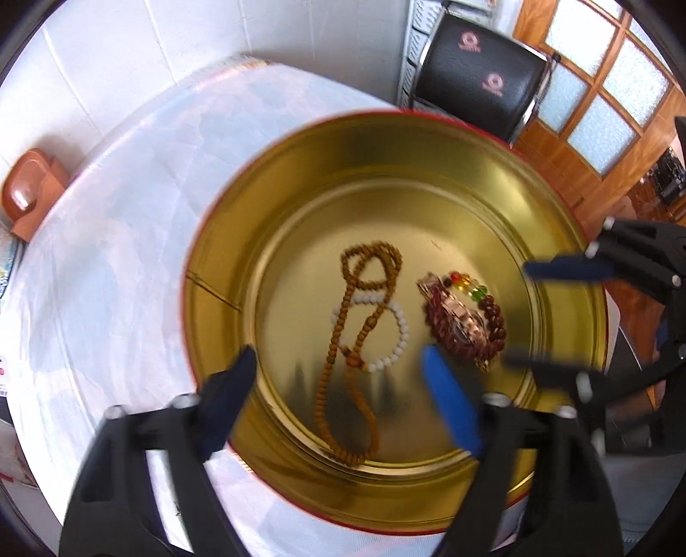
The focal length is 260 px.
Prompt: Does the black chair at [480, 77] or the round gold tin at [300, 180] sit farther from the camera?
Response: The black chair, I'd say.

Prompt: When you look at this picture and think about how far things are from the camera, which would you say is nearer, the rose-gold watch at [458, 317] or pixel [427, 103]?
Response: The rose-gold watch at [458, 317] is in front.

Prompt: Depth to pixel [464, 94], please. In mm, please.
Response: The camera is 562 millimetres from pixel [464, 94].

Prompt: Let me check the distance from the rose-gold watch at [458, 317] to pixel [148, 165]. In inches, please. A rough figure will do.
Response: 16 inches

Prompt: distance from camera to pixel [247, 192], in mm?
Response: I'd say 153 millimetres.

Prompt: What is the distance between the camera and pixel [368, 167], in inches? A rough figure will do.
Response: 9 inches.

